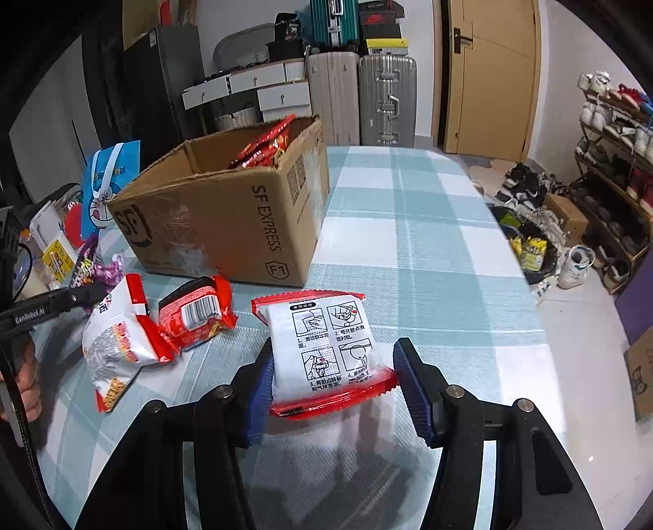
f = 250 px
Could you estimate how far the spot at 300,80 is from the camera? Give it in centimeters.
155.0 cm
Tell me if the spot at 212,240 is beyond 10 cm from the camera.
Yep
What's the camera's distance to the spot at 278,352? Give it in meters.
0.110 m
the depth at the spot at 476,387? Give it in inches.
6.0 in
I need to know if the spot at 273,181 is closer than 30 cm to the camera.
Yep
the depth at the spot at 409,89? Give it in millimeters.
1499 mm
